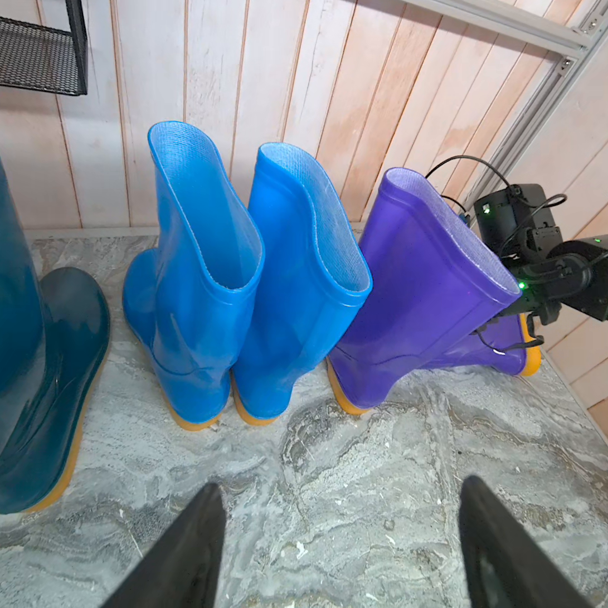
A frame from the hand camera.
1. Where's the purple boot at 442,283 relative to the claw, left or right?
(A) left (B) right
B
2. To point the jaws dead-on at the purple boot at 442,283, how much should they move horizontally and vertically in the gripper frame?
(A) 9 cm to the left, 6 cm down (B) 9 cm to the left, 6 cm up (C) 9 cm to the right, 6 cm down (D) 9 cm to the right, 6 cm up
C
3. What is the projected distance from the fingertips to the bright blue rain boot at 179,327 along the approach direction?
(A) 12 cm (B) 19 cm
B
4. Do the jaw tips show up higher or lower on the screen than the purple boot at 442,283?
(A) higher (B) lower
B
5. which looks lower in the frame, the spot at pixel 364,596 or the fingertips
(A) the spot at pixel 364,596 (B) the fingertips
A
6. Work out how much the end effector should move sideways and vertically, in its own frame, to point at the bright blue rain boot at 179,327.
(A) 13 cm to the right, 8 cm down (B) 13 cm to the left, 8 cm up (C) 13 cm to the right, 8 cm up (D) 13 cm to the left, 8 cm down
D
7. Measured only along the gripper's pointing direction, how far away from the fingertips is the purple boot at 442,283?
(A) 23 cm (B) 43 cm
A
